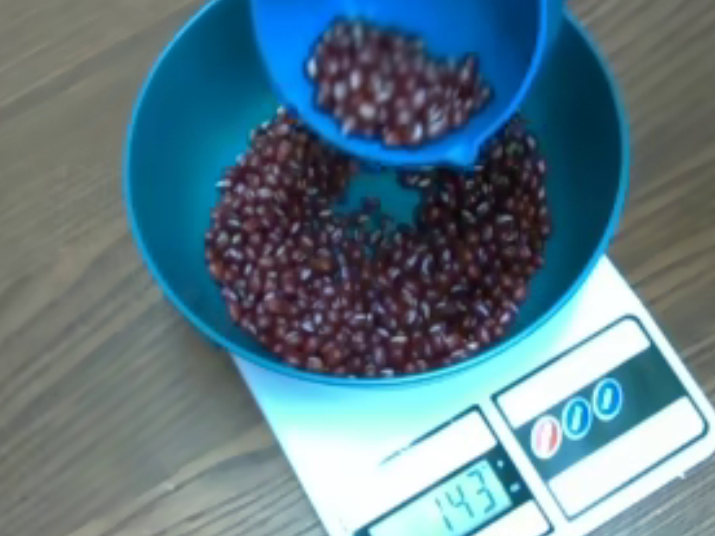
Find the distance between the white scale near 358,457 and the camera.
Approx. 0.322 meters.
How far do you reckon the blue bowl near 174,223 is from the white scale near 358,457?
Approx. 0.112 meters.
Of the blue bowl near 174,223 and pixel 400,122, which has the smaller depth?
Pixel 400,122.
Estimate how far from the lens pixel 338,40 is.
Approx. 0.243 meters.
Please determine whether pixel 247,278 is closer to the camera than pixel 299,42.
No.
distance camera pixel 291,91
Approx. 0.245 meters.
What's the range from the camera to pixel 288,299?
Approx. 0.308 meters.
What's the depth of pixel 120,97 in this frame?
Approx. 0.422 meters.
